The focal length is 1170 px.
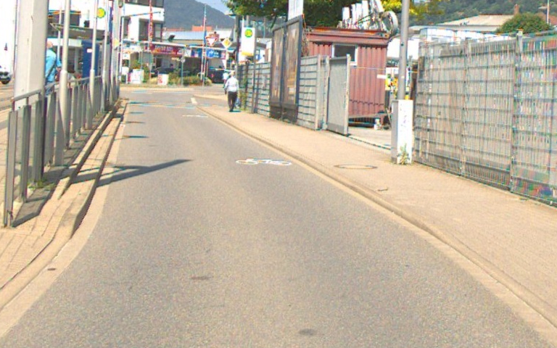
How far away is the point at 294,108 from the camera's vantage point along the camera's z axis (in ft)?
126

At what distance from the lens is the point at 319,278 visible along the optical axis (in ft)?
29.5

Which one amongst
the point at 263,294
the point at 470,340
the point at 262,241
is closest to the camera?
the point at 470,340

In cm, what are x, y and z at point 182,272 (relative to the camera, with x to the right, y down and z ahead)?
(-75, 73, 922)

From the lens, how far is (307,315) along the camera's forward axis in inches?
298

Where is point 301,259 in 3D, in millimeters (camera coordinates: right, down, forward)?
(199, 690, 10088)

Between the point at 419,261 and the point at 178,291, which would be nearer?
the point at 178,291

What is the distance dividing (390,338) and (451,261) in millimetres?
3172

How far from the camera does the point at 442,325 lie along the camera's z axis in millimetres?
7390

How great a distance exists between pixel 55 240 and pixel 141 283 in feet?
6.66

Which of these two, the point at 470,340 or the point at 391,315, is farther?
the point at 391,315

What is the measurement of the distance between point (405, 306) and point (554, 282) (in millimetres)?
1591

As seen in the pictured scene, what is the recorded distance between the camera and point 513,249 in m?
10.7

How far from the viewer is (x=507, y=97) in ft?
53.4

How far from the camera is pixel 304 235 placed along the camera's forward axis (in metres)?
11.3

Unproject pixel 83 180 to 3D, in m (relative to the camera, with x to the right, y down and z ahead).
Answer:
(-2.50, 0.07, 15.20)

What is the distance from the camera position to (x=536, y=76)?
1499 centimetres

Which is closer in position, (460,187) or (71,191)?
(71,191)

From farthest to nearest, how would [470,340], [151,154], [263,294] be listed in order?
[151,154] → [263,294] → [470,340]

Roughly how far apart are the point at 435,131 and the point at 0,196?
10033mm

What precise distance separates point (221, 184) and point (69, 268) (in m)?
7.26

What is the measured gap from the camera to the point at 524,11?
6417 centimetres

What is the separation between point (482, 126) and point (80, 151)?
617cm
